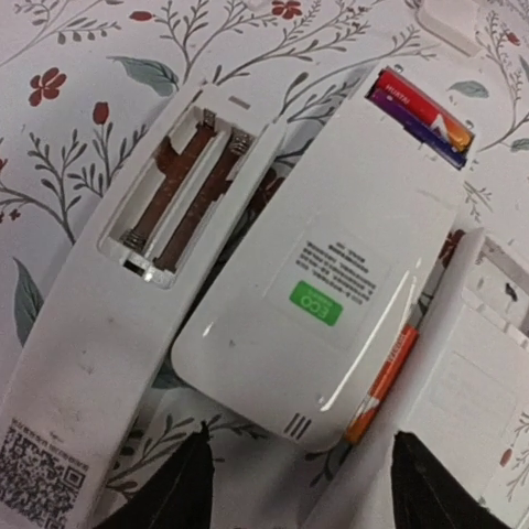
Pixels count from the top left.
- The gripper should point straight at the orange battery at pixel x=393, y=364. How far must it move in each in-plane direction (millimetres)?
- Right by 29mm / up by 8mm.
- Along the approach direction, how far must the gripper still advance to reach the orange battery at pixel x=393, y=364 (millimetres)?
- 26mm.
